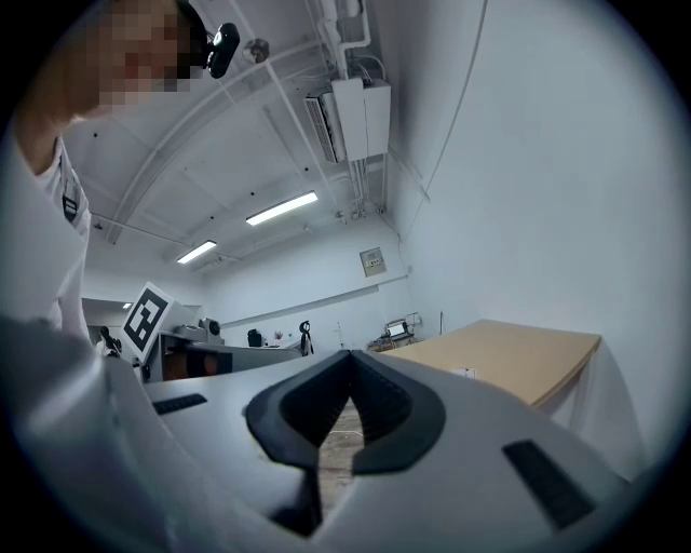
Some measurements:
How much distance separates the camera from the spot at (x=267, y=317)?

3.77 metres

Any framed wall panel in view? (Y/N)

Y

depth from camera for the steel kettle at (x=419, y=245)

not in the image

